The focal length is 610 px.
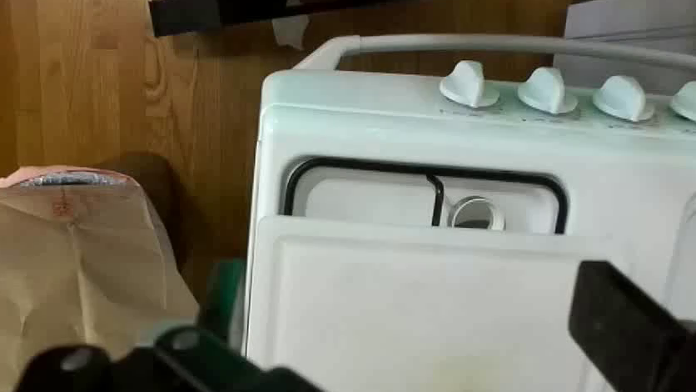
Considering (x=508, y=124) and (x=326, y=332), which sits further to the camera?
(x=508, y=124)

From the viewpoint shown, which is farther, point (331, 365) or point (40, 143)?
point (40, 143)

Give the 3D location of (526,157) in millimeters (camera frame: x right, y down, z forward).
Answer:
(146, -32, 522)

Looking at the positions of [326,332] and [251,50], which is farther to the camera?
[251,50]

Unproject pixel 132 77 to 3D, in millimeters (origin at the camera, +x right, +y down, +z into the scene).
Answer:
(-502, -277, 1392)

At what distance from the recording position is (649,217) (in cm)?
54.6

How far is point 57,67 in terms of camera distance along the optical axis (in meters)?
1.368

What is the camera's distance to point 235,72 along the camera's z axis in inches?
55.88

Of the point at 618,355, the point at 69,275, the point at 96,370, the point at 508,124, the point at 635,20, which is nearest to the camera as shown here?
the point at 96,370

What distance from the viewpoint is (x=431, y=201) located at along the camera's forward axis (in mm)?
533

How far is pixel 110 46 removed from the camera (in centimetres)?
137.4

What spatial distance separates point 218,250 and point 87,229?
2.378 feet

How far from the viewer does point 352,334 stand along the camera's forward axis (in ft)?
1.534

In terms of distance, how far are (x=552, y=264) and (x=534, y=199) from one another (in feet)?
0.198

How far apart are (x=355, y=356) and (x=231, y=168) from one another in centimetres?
103.5

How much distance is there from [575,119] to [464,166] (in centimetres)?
10.8

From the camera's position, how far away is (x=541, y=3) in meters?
1.458

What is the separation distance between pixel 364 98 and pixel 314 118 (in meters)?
0.053

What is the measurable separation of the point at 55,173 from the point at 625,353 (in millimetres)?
886

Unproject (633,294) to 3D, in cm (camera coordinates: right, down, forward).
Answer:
(6.3, 2.2, 14.1)

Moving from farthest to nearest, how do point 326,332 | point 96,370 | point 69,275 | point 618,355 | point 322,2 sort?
point 322,2 → point 69,275 → point 326,332 → point 618,355 → point 96,370

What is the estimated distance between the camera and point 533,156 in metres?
0.523

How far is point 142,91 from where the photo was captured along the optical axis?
1.399 metres
